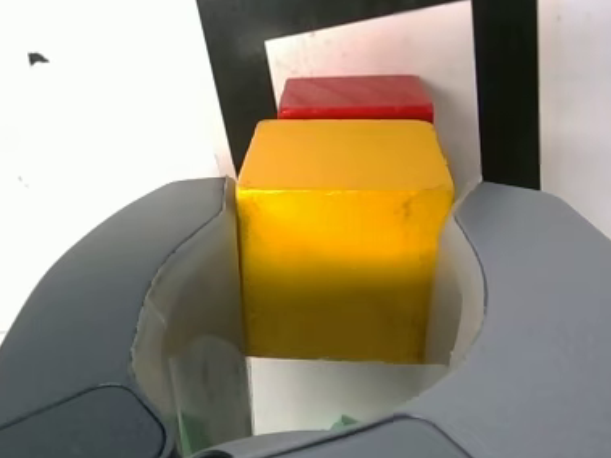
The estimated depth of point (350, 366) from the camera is 9.7 in.
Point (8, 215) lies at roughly 8.7 in from the camera.
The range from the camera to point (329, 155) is 5.0 in.
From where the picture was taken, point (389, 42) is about 7.7 in away.
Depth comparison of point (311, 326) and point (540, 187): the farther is point (540, 187).
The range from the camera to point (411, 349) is 4.8 in.
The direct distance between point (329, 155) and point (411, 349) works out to 1.6 in.
